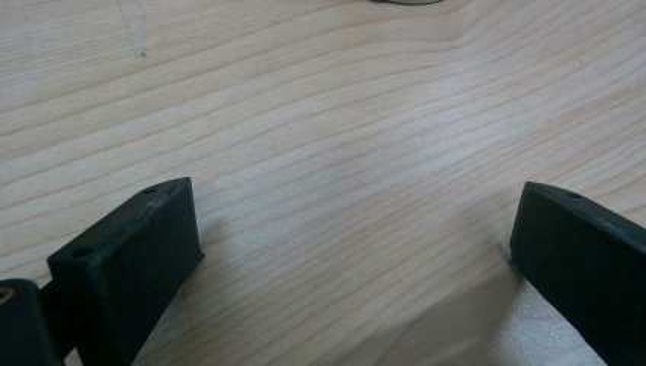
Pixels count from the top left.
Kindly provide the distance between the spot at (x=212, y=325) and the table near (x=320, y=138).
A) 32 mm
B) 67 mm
B

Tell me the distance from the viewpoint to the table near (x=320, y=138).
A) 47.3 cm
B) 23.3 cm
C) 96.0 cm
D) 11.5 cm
D

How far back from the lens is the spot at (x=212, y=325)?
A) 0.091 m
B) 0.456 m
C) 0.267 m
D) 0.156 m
A

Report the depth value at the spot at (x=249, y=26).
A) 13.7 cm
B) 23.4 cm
A

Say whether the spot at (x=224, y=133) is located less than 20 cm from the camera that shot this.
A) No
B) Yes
B

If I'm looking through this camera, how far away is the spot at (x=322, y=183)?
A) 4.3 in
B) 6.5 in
A

